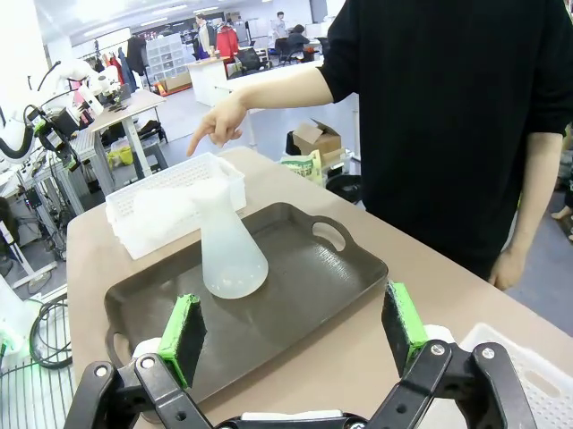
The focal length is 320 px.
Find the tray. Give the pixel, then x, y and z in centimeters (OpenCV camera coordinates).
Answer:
(313, 268), at (4.2, 7.2, 51.2)

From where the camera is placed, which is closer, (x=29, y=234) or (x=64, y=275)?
(x=64, y=275)

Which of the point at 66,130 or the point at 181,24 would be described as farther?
the point at 181,24

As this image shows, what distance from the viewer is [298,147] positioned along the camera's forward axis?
2494 millimetres

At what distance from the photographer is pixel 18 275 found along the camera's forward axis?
2017mm

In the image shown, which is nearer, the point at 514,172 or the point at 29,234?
the point at 514,172

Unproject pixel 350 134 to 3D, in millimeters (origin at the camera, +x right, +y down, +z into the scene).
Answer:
(689, -968, 3403)

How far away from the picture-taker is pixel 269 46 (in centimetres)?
576.3

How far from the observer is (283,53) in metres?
5.379

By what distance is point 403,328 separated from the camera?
102 mm

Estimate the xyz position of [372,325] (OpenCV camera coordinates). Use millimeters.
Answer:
(114, 138, 411)

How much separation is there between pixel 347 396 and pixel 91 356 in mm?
385

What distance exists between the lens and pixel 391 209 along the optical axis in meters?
0.603

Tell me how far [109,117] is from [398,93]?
227.0cm

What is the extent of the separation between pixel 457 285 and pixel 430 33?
0.377 metres

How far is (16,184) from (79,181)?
60.1 centimetres

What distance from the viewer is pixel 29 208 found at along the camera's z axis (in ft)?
7.394

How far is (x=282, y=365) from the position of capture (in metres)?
0.381
